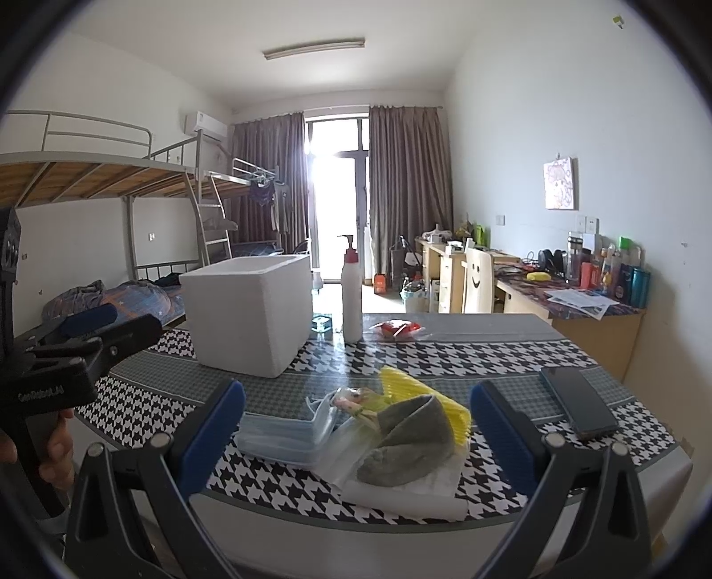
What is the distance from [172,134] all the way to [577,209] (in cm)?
389.2

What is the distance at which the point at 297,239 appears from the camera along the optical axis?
382.8cm

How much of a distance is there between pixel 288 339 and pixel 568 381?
437mm

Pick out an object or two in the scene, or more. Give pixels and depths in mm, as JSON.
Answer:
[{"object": "folded grey cloth", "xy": [410, 441], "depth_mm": 218}, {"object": "small packet", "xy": [352, 401], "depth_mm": 283}]

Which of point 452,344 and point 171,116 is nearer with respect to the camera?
point 452,344

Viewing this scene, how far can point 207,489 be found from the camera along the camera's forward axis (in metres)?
0.18

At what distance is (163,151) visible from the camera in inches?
65.87

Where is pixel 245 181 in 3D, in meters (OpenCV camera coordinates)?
(-1.201, -1.311, 2.561)

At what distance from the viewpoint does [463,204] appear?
3040 millimetres

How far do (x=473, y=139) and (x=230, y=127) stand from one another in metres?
3.59

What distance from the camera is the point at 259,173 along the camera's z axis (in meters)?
2.92

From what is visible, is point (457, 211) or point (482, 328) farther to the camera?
point (457, 211)

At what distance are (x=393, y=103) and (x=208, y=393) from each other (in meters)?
4.26

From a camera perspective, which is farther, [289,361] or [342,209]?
[342,209]

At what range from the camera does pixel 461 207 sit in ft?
10.34

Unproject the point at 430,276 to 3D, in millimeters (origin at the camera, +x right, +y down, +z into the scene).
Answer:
(763, -271, 2733)

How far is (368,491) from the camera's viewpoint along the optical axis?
0.19 m

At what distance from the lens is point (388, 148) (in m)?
3.42
